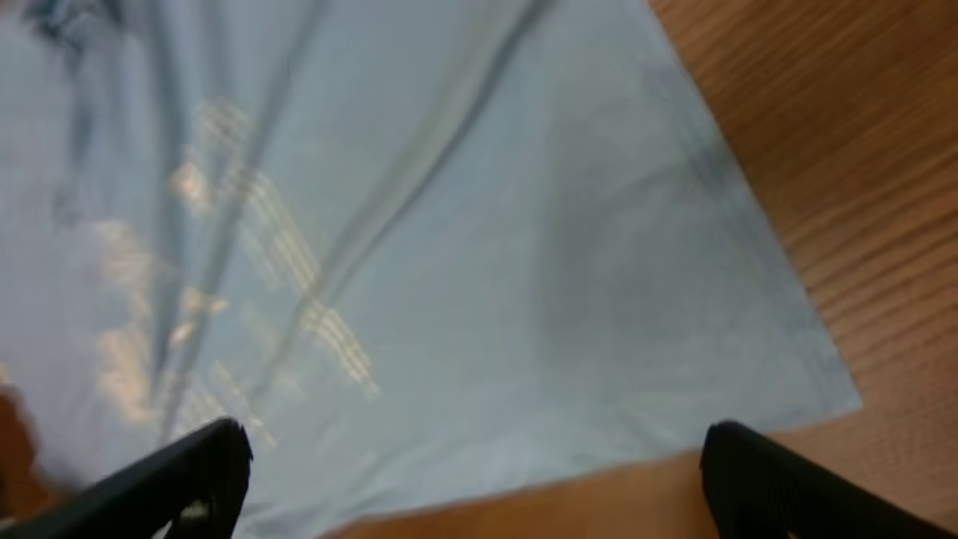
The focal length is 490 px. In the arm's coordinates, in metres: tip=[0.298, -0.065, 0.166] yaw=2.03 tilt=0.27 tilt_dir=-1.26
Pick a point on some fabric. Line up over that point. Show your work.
Fabric: pixel (386, 234)
Going straight down, the gripper lands at: (565, 213)
Gap right in the image ~ -0.101 m
Gap up in the image ~ -0.021 m
Image right, in the arm's axes = (cos(yaw), sin(yaw)) = (cos(2.03), sin(2.03)) = (-0.443, 0.896)
Image up, in the arm's axes = (-sin(yaw), cos(yaw)) = (-0.896, -0.443)
Move = gap right * image right + gap up * image up = -0.101 * (-0.443, 0.896) + (-0.021) * (-0.896, -0.443) = (0.064, -0.081) m
Target = tip + move = (0.298, -0.065) + (0.064, -0.081) = (0.362, -0.146) m
Length of the move = sqrt(0.064**2 + (-0.081)**2) = 0.103 m
Lined up before the move (within 0.02 m)? 0.103 >= 0.02, so no
